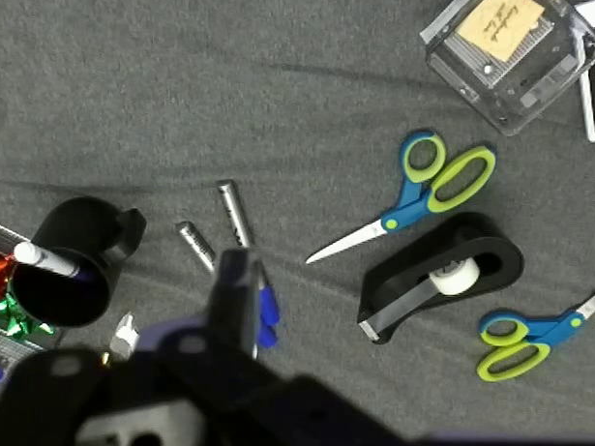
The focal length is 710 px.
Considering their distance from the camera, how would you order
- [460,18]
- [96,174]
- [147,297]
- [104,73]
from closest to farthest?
[460,18], [104,73], [96,174], [147,297]

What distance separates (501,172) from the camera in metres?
0.660

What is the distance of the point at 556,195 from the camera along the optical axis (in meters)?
0.674

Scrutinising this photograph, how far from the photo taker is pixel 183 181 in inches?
26.14

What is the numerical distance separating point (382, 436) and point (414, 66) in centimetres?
54.9

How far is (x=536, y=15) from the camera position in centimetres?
55.5

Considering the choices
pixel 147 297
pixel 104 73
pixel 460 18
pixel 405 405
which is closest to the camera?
pixel 460 18

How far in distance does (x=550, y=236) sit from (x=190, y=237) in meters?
0.354

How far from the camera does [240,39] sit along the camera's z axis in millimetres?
598

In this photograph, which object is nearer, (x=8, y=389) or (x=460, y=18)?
(x=8, y=389)

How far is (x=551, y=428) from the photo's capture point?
837 millimetres

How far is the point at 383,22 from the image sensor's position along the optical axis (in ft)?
1.931

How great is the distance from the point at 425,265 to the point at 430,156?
102mm

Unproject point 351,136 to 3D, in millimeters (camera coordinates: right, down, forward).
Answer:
(49, -78, 638)

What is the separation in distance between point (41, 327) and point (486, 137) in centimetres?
46.8

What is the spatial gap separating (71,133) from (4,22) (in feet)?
0.349

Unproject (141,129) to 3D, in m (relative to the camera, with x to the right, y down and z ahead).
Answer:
(-0.139, -0.084, 0.639)

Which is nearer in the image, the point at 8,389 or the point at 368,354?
the point at 8,389

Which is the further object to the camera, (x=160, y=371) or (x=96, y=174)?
(x=96, y=174)

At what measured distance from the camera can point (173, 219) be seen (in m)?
0.685

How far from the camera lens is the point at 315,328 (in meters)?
0.757

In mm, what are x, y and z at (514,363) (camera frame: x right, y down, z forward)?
(240, 155, 781)

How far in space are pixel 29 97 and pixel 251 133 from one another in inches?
7.65
